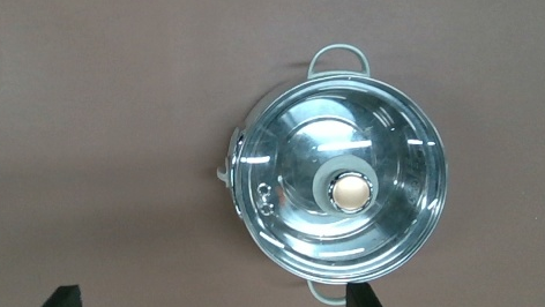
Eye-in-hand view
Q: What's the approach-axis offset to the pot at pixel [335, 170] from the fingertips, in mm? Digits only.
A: 312
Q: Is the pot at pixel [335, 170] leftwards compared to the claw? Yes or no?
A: no
